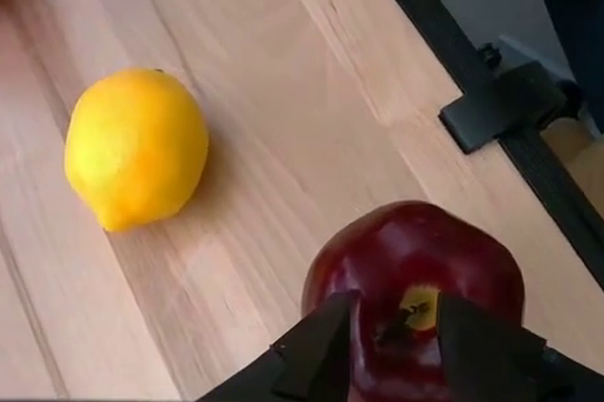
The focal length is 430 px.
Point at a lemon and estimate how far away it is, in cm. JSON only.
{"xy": [135, 155], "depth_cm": 16.2}
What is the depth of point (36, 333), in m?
0.192
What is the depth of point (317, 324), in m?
0.085
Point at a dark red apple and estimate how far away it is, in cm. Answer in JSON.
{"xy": [407, 253], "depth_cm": 12.0}
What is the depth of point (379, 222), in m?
0.128
